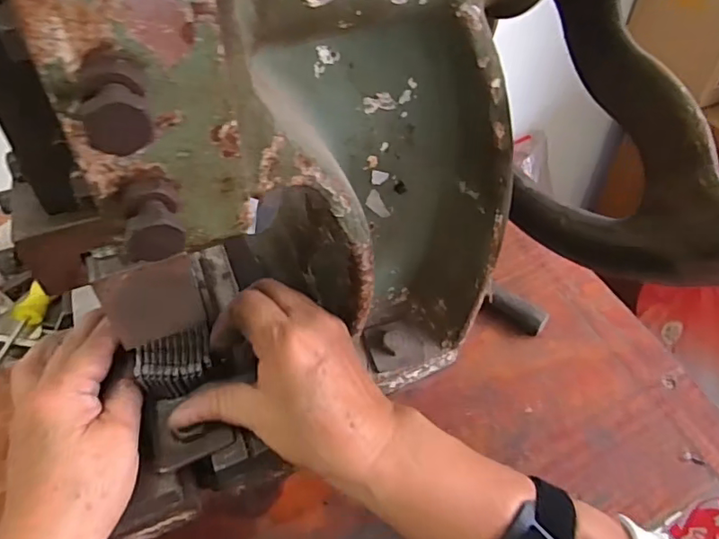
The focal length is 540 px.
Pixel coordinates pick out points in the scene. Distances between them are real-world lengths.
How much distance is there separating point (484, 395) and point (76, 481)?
0.939 feet

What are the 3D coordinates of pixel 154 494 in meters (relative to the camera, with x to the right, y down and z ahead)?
(-0.105, 0.114, 0.300)

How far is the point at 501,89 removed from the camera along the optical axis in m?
0.277

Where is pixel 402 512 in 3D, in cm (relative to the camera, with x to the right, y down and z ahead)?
(2.1, 11.3, 27.1)

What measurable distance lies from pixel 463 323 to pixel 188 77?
0.308 metres

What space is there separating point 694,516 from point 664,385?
0.431 m

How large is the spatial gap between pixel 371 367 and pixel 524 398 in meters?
0.124

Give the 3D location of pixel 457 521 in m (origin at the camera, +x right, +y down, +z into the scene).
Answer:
(0.047, 0.116, 0.267)

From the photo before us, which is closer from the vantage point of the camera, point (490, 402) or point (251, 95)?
point (251, 95)

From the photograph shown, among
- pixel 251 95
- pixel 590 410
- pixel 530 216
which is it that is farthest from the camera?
pixel 590 410

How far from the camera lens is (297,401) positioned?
0.886 feet

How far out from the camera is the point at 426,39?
0.915 ft

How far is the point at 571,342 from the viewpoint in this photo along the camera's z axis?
0.466 metres

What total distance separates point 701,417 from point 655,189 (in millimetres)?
235

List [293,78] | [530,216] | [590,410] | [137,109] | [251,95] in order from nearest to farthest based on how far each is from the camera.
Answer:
[137,109] < [251,95] < [293,78] < [530,216] < [590,410]

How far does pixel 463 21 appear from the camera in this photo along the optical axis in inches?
9.48

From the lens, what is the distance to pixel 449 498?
27.1cm

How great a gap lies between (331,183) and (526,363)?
284mm

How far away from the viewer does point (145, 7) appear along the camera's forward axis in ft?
0.470

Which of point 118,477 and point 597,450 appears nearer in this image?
point 118,477

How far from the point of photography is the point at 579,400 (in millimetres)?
433

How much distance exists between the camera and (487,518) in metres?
0.268

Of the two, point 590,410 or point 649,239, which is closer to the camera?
point 649,239
